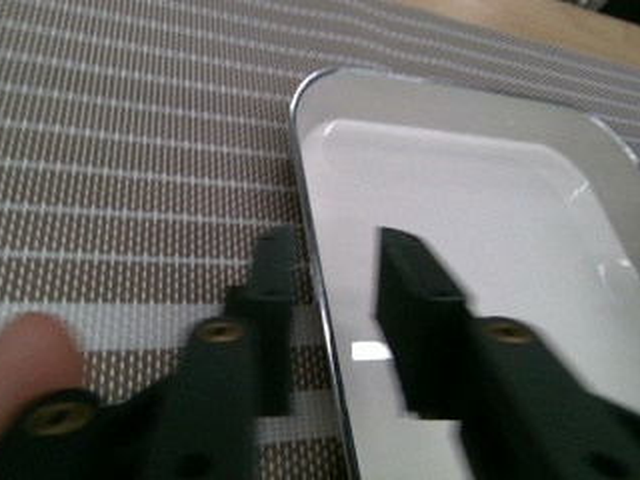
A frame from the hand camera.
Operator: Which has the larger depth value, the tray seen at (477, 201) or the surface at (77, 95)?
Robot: Farther: the tray seen at (477, 201)
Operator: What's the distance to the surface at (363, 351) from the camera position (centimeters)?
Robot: 12.3 centimeters from the camera.
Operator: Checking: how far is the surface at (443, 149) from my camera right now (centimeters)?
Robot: The camera is 17.4 centimeters from the surface at (443, 149).
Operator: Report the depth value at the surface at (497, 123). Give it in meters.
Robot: About 0.182 meters.
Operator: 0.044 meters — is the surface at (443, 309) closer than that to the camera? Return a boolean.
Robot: False
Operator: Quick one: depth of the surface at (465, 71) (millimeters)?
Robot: Approximately 205 millimeters.
